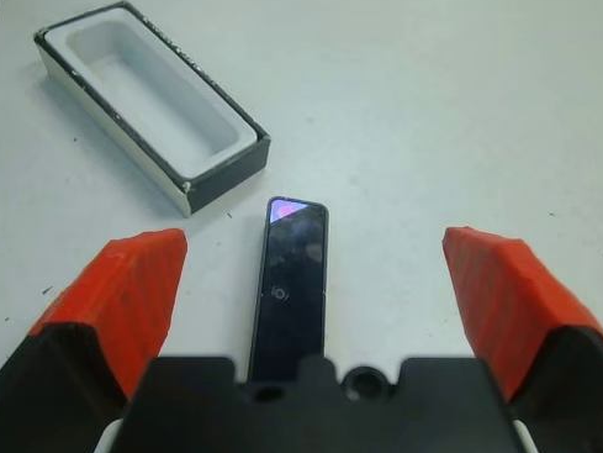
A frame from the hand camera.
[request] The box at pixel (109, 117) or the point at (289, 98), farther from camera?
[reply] point at (289, 98)
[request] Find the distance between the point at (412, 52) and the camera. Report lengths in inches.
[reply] 10.0
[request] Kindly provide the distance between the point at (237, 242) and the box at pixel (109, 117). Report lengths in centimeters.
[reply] 7.3
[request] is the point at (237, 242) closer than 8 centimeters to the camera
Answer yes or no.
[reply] no
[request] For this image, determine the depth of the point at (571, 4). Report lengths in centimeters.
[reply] 34.0
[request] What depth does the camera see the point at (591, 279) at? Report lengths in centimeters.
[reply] 19.4
